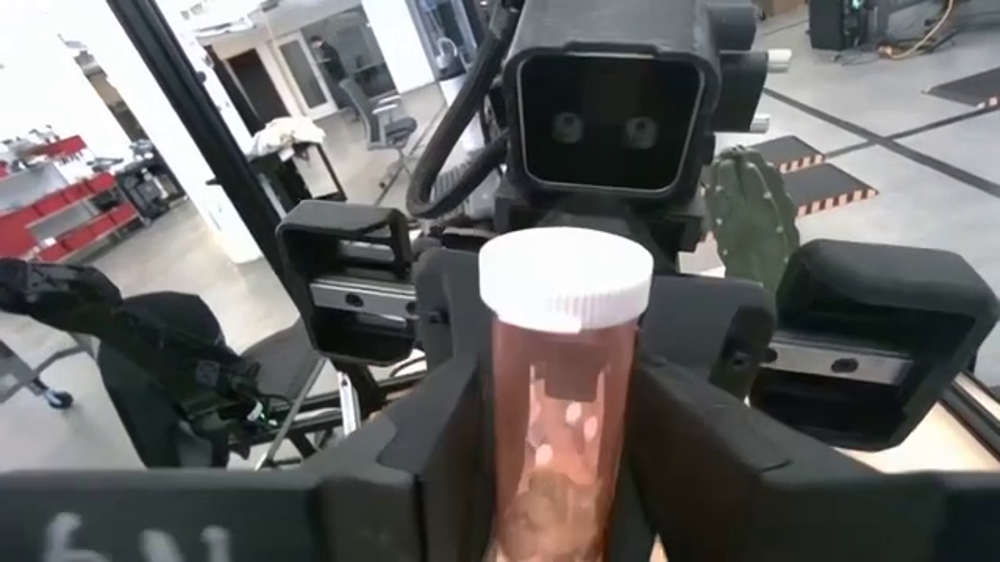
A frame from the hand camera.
Determine the 3D coordinates of the cactus in the camera frame, defined as x right, y down, z forward, and express them in centimeters.
[19.6, -6.8, 41.1]
